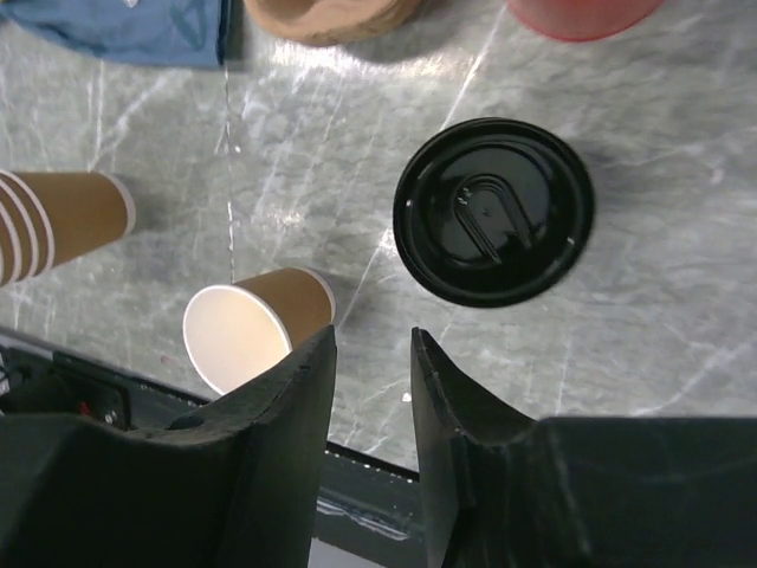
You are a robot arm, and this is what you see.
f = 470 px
> Cutting the print down the middle and keeping only the right piece, would you still have most of the red tumbler near (x=569, y=20)?
Yes
> Cropping away the half of the image without the red tumbler near (x=569, y=20), which half would be kept, left or right?
Right
